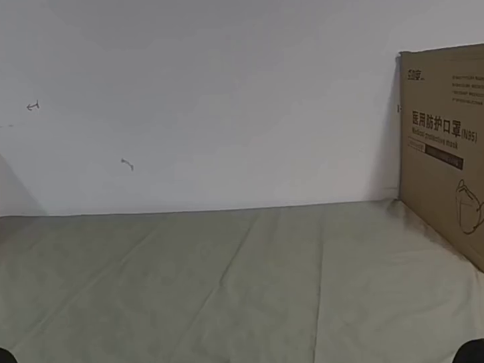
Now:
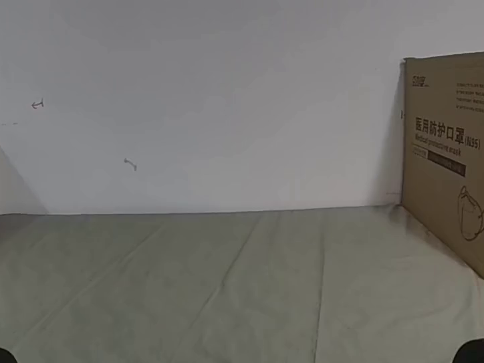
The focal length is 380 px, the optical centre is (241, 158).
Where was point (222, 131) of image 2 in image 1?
[219, 128]
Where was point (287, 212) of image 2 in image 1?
[284, 209]
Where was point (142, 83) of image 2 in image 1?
[137, 82]
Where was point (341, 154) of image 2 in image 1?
[338, 149]
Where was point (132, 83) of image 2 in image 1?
[127, 83]
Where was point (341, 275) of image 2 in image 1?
[339, 271]
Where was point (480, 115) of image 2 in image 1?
[476, 108]
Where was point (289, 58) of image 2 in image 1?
[284, 54]
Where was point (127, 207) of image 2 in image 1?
[125, 207]
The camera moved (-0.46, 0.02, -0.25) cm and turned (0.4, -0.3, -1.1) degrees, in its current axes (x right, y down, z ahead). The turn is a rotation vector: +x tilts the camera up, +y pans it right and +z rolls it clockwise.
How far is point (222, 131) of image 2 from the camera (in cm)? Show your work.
Match in image 1: (219, 128)
Lens distortion: small
Without the rotation = (219, 128) rotated by (-0.4, 0.3, 1.1) degrees = (222, 130)
Shift in y = 130 - 131 = -1 px, too small to triangulate
Depth by eye ≈ 120.8 cm
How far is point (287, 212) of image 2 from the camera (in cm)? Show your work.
Match in image 1: (284, 209)
Lens distortion: small
Without the rotation = (284, 209) rotated by (-0.4, 0.3, 1.1) degrees = (285, 213)
Shift in x = 285 - 287 = -2 px, too small to triangulate
Depth by eye ≈ 120.3 cm
